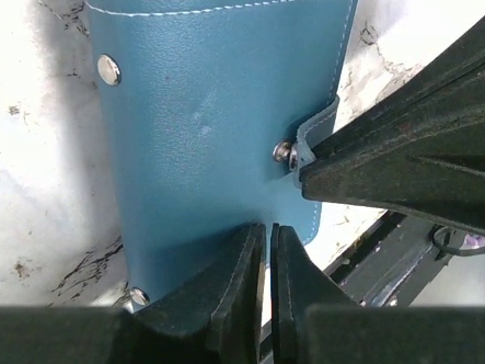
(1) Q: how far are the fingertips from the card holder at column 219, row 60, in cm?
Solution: 7 cm
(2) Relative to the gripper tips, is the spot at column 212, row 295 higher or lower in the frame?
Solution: lower
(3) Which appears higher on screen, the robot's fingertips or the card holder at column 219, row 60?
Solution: the card holder at column 219, row 60
